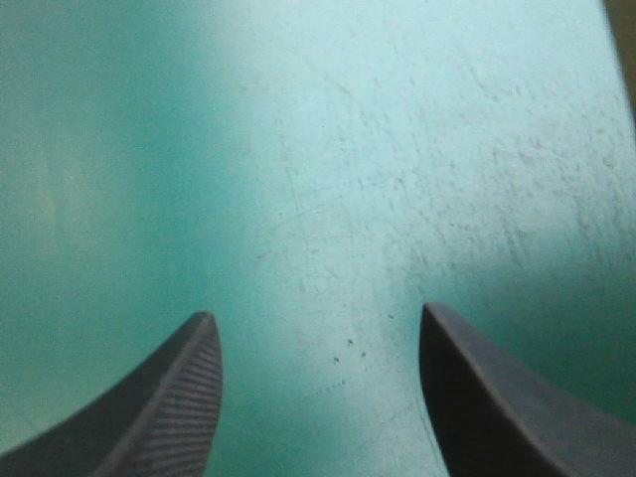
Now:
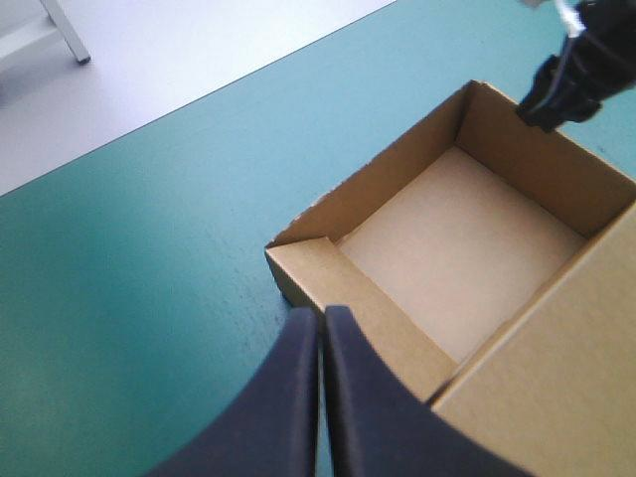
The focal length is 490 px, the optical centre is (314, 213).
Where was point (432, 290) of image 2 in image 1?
out of view
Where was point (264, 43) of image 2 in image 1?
out of view
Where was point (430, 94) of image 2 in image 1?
out of view
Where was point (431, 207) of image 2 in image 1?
out of view
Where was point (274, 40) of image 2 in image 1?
out of view
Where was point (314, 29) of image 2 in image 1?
out of view
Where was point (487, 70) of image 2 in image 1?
out of view
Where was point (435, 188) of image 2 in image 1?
out of view
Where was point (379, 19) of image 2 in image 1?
out of view
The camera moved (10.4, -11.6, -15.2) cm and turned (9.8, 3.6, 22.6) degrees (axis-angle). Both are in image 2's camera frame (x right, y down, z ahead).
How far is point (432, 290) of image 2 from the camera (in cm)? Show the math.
Same point in image 1: out of view, so can't triangulate
Depth ≈ 51.2 cm
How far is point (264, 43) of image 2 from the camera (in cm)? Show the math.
Same point in image 1: out of view, so can't triangulate
Depth ≈ 131.5 cm
